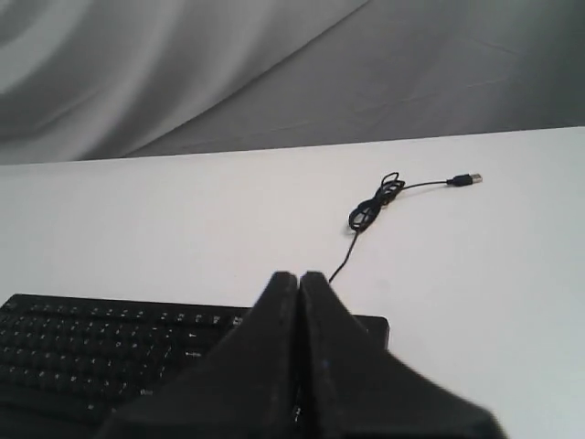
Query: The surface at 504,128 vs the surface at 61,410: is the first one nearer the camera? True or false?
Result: False
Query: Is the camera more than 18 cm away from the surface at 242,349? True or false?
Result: False
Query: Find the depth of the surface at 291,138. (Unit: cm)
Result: Looks like 104.7 cm.
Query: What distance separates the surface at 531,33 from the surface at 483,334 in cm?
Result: Approximately 63.8 cm.
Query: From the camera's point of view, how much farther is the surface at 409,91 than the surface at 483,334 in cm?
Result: About 54.9 cm further away.
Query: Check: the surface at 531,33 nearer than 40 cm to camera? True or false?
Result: False
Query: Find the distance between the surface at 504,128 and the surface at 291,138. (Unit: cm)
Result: Somewhere around 44.7 cm.
